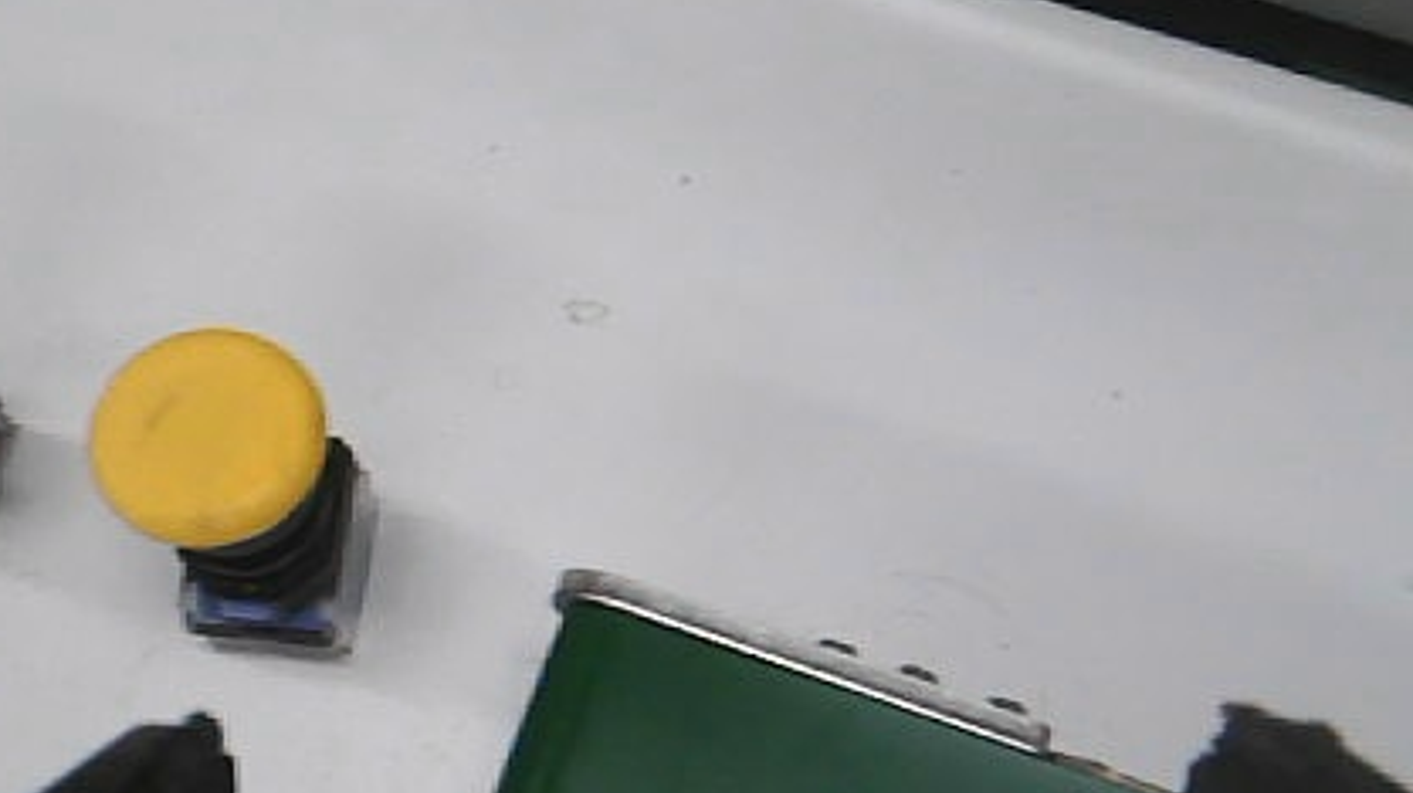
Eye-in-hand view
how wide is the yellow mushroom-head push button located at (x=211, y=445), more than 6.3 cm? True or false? false
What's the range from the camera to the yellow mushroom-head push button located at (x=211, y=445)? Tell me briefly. Roughly 26.5 cm from the viewpoint.
